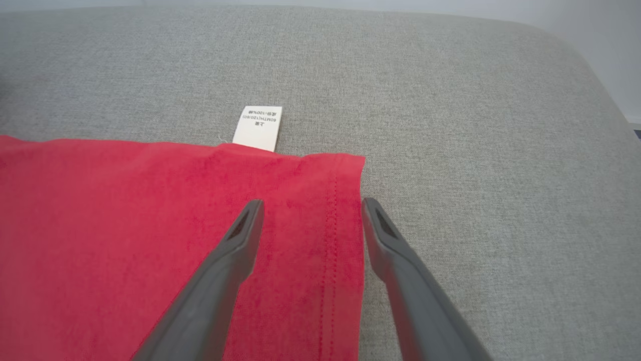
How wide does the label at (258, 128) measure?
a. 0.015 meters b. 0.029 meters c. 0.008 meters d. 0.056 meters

b.

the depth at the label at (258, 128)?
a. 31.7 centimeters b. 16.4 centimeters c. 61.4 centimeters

b.

